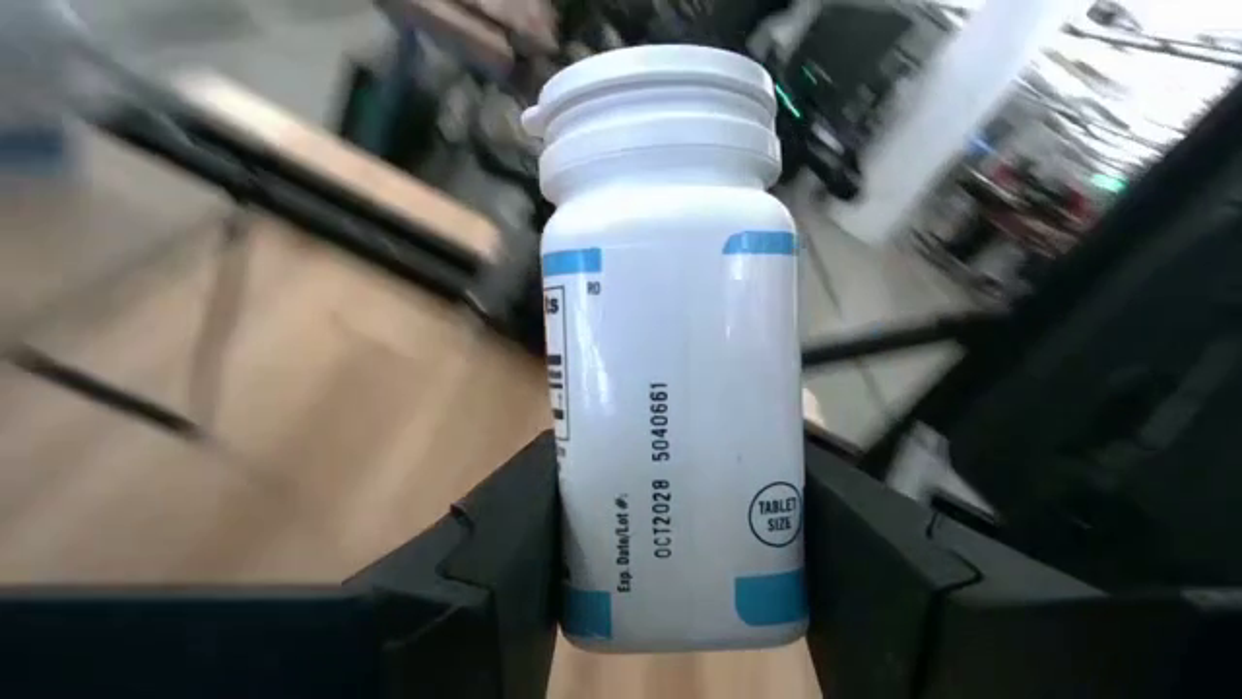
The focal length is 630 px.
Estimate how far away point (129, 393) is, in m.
0.34
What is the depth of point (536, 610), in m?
0.08
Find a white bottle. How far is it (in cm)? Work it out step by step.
Location: (670, 239)
Edges: (650, 46), (695, 648)
Apparent span = √((695 − 650)² + (648 − 46)²) = 604 px
Real span ≈ 8.1 cm
Distance = focal length × real span / apparent span = 630 × 8.1 / 604 = 8.4 cm
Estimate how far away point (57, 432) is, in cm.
31.1
